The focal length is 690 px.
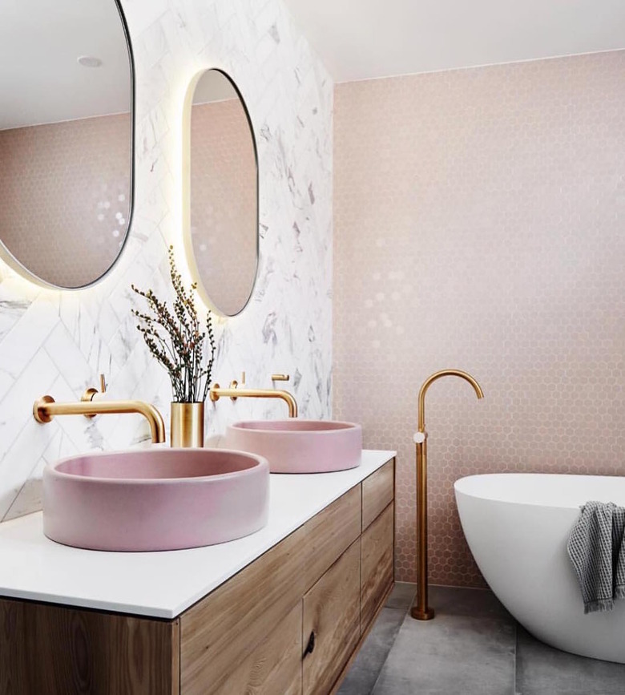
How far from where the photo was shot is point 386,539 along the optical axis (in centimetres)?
240

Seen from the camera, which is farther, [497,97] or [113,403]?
[497,97]

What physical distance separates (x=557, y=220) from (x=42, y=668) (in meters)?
2.92

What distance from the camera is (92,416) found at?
62.1 inches

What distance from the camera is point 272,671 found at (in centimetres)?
125

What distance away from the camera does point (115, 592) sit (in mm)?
922

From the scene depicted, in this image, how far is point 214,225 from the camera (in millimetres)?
2115

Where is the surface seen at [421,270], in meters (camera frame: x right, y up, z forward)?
(0.54, 0.38, 3.39)

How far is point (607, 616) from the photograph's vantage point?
2.43 metres

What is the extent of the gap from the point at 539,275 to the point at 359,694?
198 centimetres

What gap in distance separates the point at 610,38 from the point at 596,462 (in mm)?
1884

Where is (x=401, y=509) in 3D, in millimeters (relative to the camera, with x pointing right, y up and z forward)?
(433, -791, 3387)

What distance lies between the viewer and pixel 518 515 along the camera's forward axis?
2.52m

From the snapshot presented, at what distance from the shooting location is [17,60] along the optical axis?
1341 millimetres

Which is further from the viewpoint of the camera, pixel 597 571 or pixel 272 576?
pixel 597 571

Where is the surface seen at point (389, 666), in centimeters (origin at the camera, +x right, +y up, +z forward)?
(28, -116, 252)

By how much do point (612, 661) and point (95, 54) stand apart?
101 inches

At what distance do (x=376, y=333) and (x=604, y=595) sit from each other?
1.59 metres

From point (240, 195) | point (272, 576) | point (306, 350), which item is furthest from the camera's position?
point (306, 350)

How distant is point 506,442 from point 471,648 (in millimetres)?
968

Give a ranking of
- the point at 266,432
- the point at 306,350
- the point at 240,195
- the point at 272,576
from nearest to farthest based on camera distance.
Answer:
1. the point at 272,576
2. the point at 266,432
3. the point at 240,195
4. the point at 306,350

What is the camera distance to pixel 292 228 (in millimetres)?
2881

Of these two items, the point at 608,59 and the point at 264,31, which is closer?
the point at 264,31
